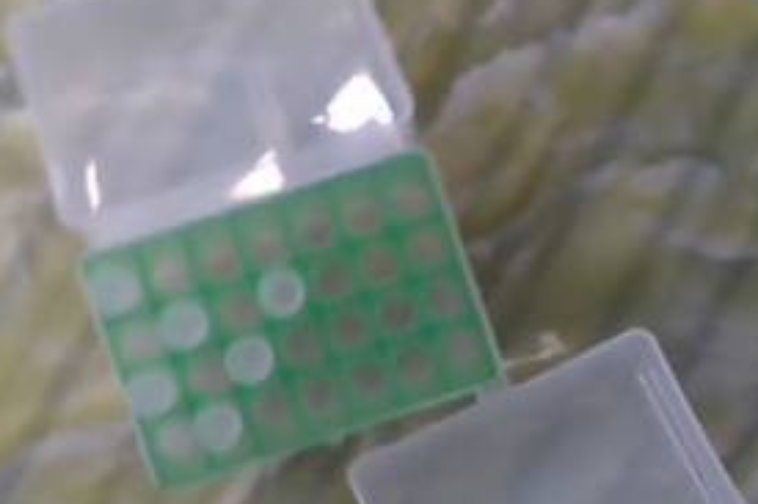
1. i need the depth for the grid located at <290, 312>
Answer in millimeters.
The grid located at <290, 312> sits about 408 millimeters away.
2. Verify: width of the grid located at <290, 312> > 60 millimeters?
yes
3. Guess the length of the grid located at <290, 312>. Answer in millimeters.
I'd put the grid located at <290, 312> at 121 millimeters.
